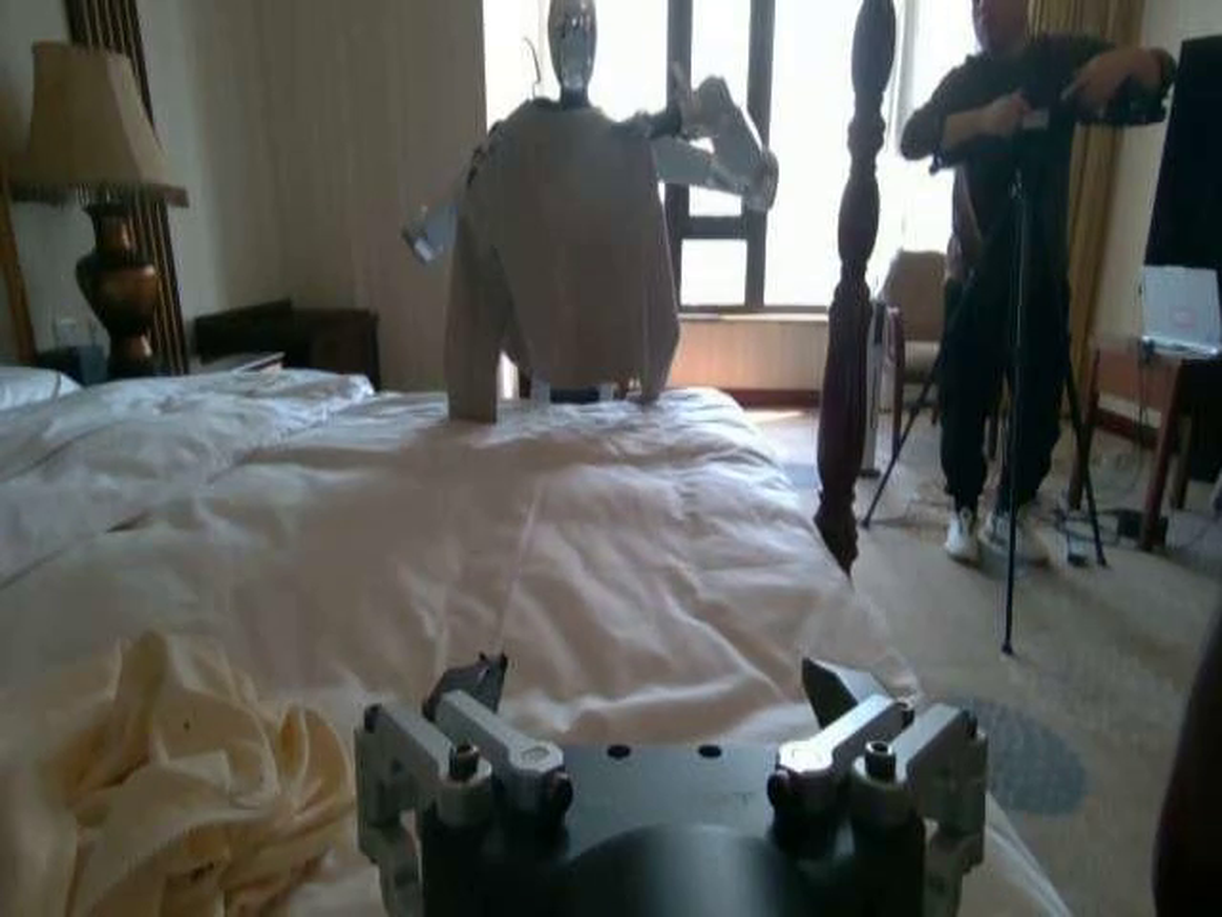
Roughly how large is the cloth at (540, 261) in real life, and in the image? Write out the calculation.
Real size ~ 49.8 cm
Edges: (455, 261), (669, 261)
Apparent size = 669 - 455 = 214 px
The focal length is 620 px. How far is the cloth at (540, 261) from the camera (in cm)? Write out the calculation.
Depth = focal length * real size / apparent size = 620 * 49.8 / 214 = 144.3 cm
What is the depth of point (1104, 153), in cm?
382.6
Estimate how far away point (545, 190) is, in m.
1.409
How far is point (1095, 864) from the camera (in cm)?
114.7
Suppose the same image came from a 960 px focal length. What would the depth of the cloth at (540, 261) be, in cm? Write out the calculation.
Depth = focal length * real size / apparent size = 960 * 49.8 / 214 = 223.4 cm
